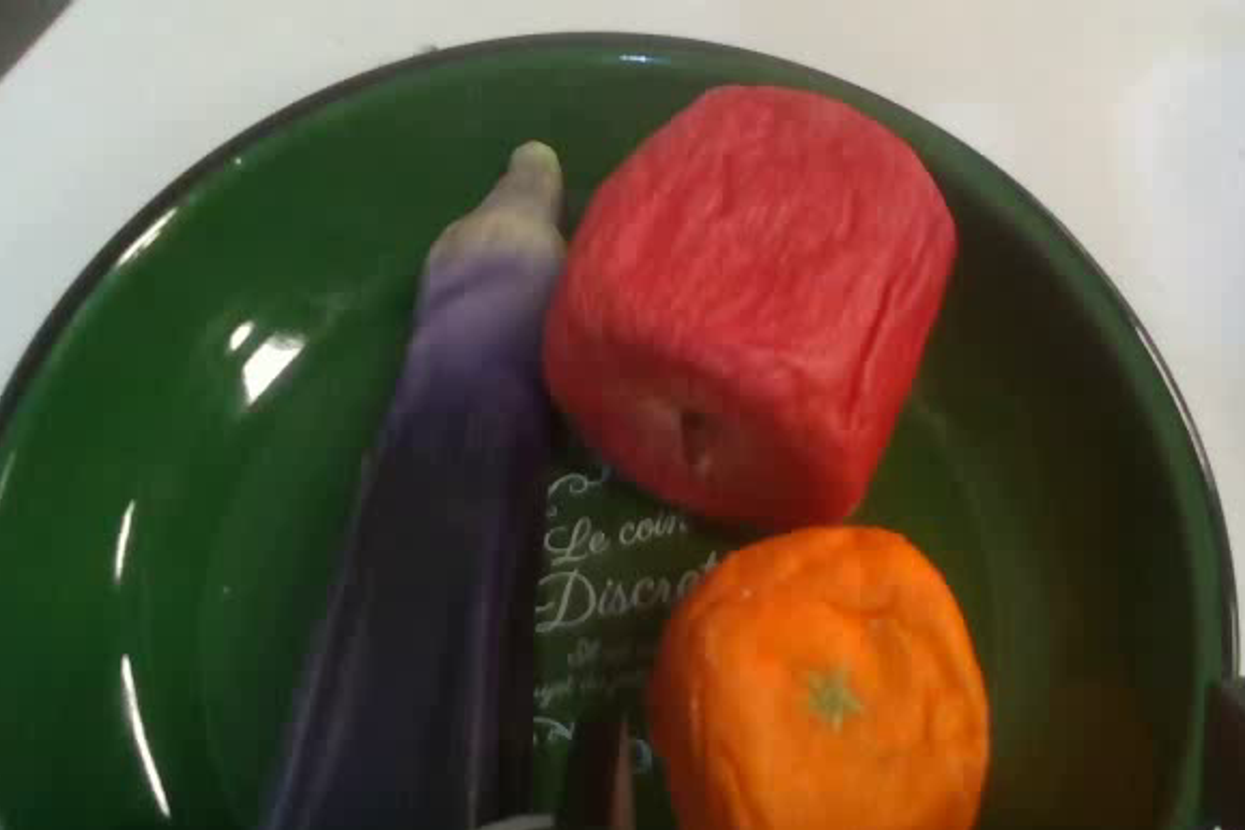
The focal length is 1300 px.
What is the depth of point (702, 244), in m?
0.211
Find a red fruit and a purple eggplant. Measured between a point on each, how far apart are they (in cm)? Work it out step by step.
Red fruit: at (747, 293), depth: about 20.8 cm
Purple eggplant: at (413, 646), depth: about 20.9 cm
Offset in the image plane: about 7.8 cm
Depth offset = 20.9 - 20.8 = 0.1 cm
Total distance = sqrt(offset in the image plane^2 + depth offset^2) = sqrt(7.8^2 + 0.1^2) = 7.8 cm
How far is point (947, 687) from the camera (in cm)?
20.4
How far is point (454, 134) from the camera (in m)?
0.260
